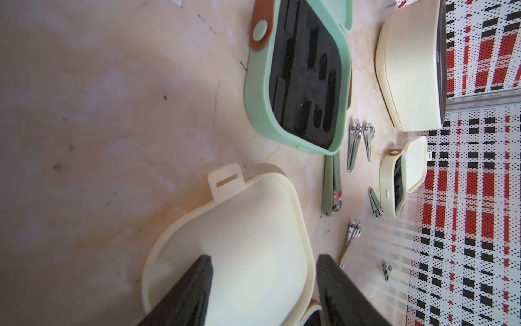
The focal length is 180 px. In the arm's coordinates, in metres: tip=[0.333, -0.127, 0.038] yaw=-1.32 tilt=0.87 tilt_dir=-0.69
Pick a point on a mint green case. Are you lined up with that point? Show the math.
Mint green case: at (263, 120)
Where the gripper would land if lowered vertically: (232, 247)
Offset right in the image ≈ 0.013 m
Offset up in the image ≈ 0.073 m
Image right, in the arm's axes = (cos(yaw), sin(yaw)) = (cos(-1.32), sin(-1.32)) = (0.248, -0.969)
Image up, in the arm's axes = (-sin(yaw), cos(yaw)) = (0.969, 0.248)
Move = offset right * image right + offset up * image up = 0.013 * (0.248, -0.969) + 0.073 * (0.969, 0.248) = (0.074, 0.006) m
New position = tip + move = (0.333, -0.127) + (0.074, 0.006) = (0.407, -0.121) m
Length of the move = sqrt(0.074^2 + 0.006^2) = 0.074 m
Lined up (within 0.02 m)? 0.074 >= 0.02, so no
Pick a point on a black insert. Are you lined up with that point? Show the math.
Black insert: at (306, 68)
Where the gripper would land if lowered vertically: (232, 247)
Offset right in the image ≈ 0.062 m
Offset up in the image ≈ 0.119 m
Image right, in the arm's axes = (cos(yaw), sin(yaw)) = (cos(-1.32), sin(-1.32)) = (0.248, -0.969)
Image up, in the arm's axes = (-sin(yaw), cos(yaw)) = (0.969, 0.248)
Move = offset right * image right + offset up * image up = 0.062 * (0.248, -0.969) + 0.119 * (0.969, 0.248) = (0.131, -0.031) m
New position = tip + move = (0.333, -0.127) + (0.131, -0.031) = (0.464, -0.158) m
Length of the move = sqrt(0.131^2 + (-0.031)^2) = 0.135 m
Lined up (within 0.02 m)? 0.135 >= 0.02, so no
